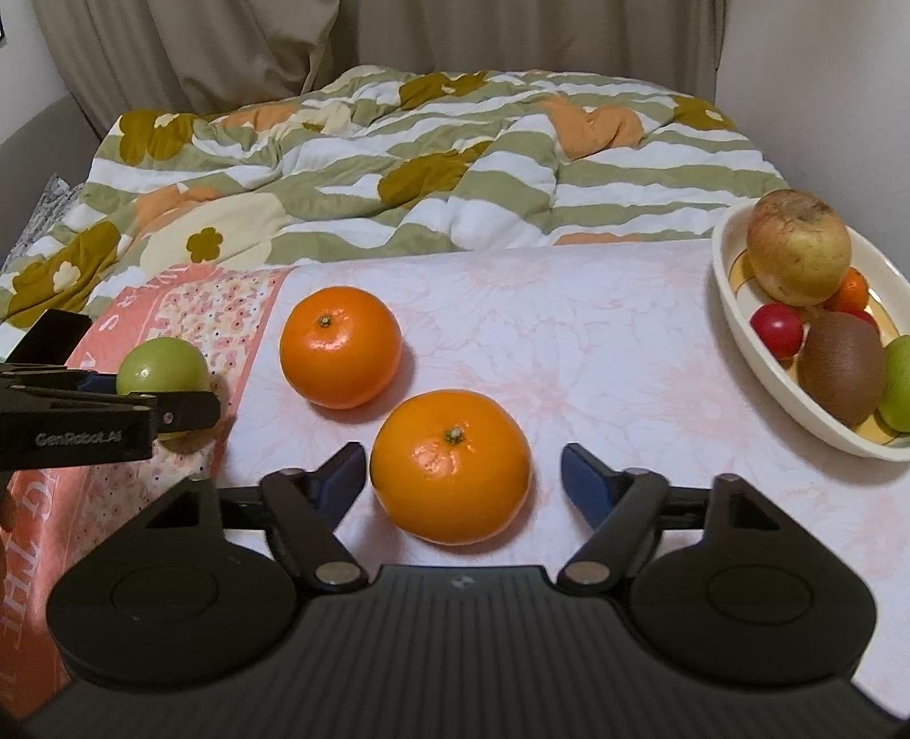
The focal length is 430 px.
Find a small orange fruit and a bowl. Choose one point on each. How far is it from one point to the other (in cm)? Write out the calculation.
Small orange fruit: at (339, 350), depth ~ 17.4 cm
Bowl: at (728, 247), depth ~ 21.4 cm
Difference in the image plane ~ 22.0 cm
Depth difference = 21.4 - 17.4 = 4.0 cm
Distance = sqrt(difference in the image plane**2 + depth difference**2) = sqrt(22.0**2 + 4.0**2) = 22.4 cm
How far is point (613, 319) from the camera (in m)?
0.22
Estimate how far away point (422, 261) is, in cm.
26.4
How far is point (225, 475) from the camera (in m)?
0.18
